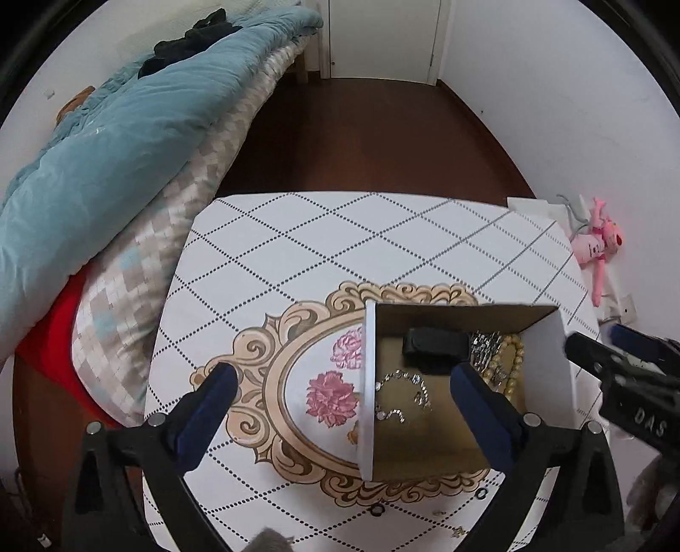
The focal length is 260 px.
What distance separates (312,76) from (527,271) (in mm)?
2122

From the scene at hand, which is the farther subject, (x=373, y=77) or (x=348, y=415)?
(x=373, y=77)

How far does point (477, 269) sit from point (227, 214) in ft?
1.028

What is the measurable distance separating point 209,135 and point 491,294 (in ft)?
1.743

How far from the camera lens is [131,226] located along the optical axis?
266 millimetres

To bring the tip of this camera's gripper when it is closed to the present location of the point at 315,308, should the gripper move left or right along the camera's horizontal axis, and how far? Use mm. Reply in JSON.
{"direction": "left", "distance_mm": 24}

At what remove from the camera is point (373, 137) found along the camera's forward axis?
1.137m

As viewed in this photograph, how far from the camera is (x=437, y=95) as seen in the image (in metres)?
1.494

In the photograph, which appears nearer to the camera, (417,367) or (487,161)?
(417,367)

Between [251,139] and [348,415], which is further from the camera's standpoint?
[251,139]

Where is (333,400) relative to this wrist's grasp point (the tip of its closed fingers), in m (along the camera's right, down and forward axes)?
(-0.007, 0.061, 0.080)

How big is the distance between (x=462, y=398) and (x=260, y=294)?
0.211 metres

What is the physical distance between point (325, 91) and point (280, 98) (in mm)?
319

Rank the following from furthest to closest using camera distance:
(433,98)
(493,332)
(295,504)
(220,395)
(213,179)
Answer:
(433,98) → (213,179) → (493,332) → (295,504) → (220,395)

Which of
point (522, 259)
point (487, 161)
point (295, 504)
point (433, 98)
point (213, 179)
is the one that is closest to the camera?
point (295, 504)

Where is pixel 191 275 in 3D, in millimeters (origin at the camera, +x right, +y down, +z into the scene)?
(-171, -15, 262)

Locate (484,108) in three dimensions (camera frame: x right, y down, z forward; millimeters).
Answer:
(835, -1055, 1088)

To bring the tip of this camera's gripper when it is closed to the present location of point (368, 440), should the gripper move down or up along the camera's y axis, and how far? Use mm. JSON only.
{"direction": "down", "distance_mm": 54}

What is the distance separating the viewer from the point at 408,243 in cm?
28.4

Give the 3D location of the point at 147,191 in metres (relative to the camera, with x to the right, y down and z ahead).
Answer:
(-0.269, -0.134, 0.268)

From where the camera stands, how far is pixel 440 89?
5.118ft

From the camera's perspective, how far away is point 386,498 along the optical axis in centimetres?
16.9

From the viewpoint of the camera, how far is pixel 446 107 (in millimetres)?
1394

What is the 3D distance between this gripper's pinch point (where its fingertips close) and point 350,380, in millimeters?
99

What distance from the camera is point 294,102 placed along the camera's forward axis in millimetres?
1343

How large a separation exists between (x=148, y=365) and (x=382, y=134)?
1.343m

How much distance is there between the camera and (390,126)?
1195mm
